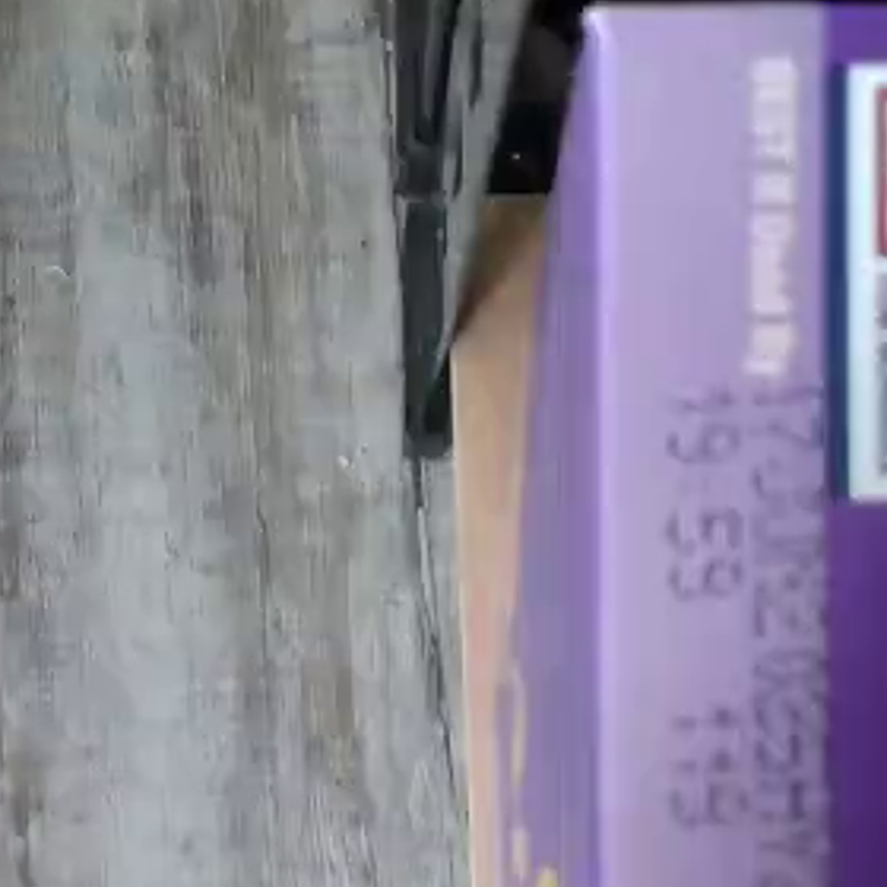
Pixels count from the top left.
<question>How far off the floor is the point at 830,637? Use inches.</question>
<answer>10.8 inches.</answer>
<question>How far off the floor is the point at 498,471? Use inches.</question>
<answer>3.0 inches.</answer>
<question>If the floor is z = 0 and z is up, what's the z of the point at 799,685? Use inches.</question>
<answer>10.8 inches.</answer>
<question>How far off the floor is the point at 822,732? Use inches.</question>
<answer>10.8 inches.</answer>
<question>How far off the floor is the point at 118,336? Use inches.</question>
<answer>0.0 inches.</answer>
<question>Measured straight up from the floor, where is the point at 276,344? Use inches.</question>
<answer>0.0 inches.</answer>
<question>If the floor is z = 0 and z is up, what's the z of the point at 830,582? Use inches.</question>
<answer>10.8 inches.</answer>
